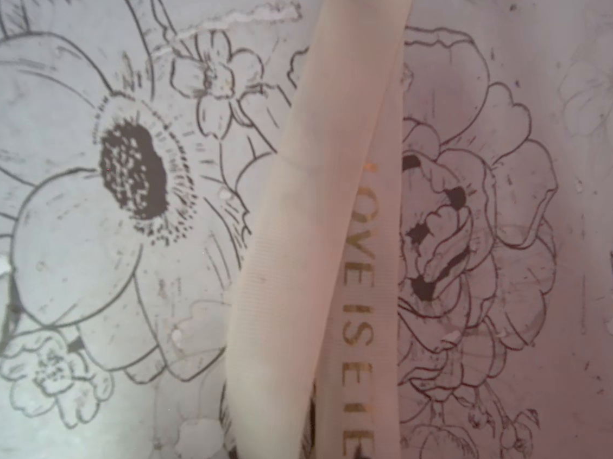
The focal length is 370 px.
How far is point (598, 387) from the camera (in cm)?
12.9
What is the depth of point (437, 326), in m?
0.11
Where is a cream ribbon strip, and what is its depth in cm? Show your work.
Location: (290, 269)
Edge pixels: (252, 241), (340, 260)
Size in the image = √((340 − 252)² + (260 − 241)²) = 90 px
Physical size ≈ 2.5 cm
Distance from the camera = focal length × physical size ÷ size in the image = 370 × 2.5 ÷ 90 = 10.3 cm
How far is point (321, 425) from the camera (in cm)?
10.3
